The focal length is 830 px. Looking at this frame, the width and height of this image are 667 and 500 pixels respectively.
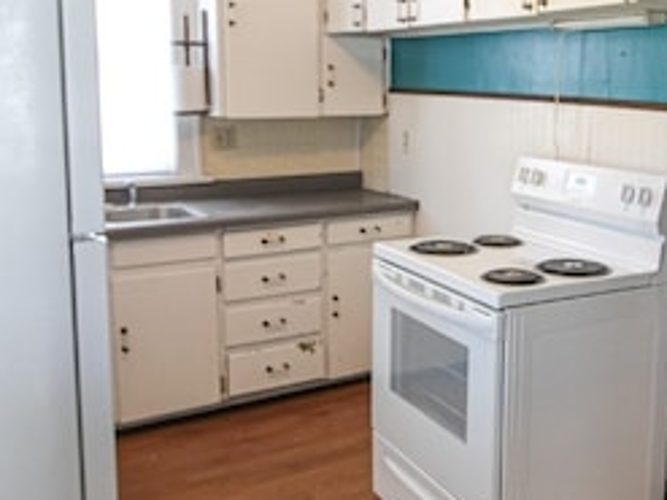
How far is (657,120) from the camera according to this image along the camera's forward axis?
250 centimetres

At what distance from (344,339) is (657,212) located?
1959 millimetres

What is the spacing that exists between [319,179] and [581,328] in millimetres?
2347

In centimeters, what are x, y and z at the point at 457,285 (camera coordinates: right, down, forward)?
(36, 10, 236)

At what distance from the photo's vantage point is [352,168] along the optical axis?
4513 millimetres

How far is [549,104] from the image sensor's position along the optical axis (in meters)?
3.02

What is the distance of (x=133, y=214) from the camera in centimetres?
395

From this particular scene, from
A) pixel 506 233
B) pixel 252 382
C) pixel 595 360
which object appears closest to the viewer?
pixel 595 360

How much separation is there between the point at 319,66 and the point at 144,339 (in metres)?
1.49

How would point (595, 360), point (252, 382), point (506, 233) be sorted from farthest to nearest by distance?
point (252, 382) > point (506, 233) > point (595, 360)

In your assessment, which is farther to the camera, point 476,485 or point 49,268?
point 476,485

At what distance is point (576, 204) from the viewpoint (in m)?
2.68

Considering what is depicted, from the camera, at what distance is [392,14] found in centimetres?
347

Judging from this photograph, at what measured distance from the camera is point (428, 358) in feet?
8.61

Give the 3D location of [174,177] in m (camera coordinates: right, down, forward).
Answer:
(-0.72, -0.35, 4.15)

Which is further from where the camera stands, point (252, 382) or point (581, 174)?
point (252, 382)

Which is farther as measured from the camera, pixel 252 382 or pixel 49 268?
pixel 252 382

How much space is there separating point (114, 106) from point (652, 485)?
2835mm

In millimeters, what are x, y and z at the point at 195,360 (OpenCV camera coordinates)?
(-552, 462, 3732)

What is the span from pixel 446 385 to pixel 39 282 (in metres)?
1.19

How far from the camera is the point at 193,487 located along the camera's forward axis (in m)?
3.20

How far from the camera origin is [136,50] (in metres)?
4.01

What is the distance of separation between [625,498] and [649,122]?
1.18 m
